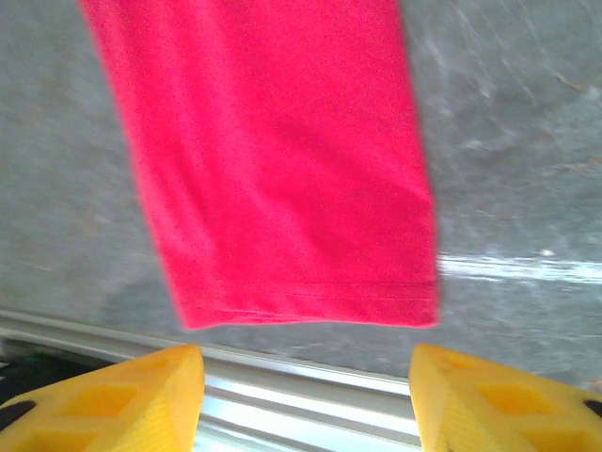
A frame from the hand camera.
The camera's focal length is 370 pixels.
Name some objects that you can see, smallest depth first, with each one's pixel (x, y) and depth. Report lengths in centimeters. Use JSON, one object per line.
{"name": "red cloth", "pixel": [278, 163], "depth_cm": 19.8}
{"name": "silver metal rail", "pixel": [252, 401], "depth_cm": 26.3}

